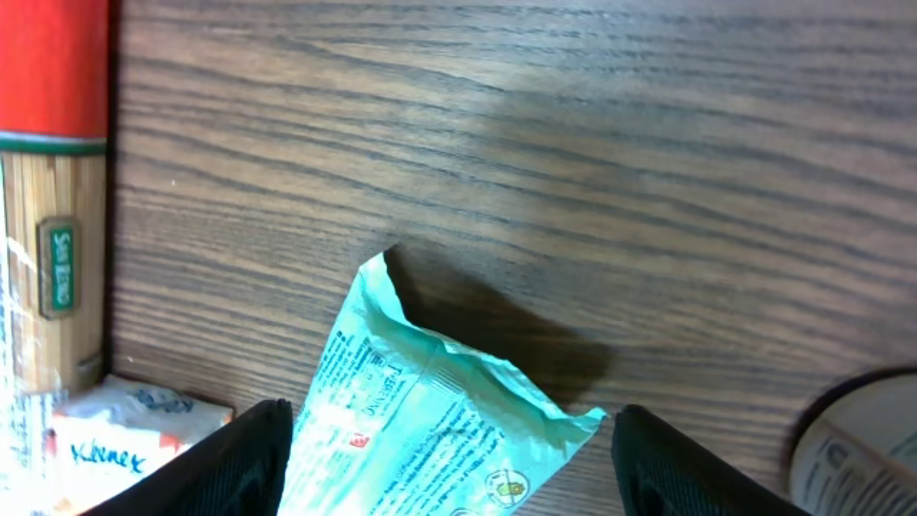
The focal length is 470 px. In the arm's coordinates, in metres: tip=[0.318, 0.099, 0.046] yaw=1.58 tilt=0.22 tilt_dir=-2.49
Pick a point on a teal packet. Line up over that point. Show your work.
Teal packet: pixel (434, 436)
Going straight down, the gripper lands at: (472, 346)
Offset right in the picture: about -0.009 m
Offset up in the picture: about -0.023 m
Picture right, in the arm's axes = (cos(yaw), sin(yaw)) = (cos(1.58), sin(1.58)) = (-0.009, 1.000)
Picture up, in the arm's axes = (-sin(yaw), cos(yaw)) = (-1.000, -0.009)
Move = offset right * picture right + offset up * picture up = -0.009 * (-0.009, 1.000) + (-0.023) * (-1.000, -0.009) = (0.023, -0.009) m
New position = tip + move = (0.318, 0.099) + (0.023, -0.009) = (0.341, 0.090) m
Distance to move = sqrt(0.023^2 + (-0.009)^2) = 0.025 m
Already lined up (within 0.02 m)? 0.025 >= 0.02, so no
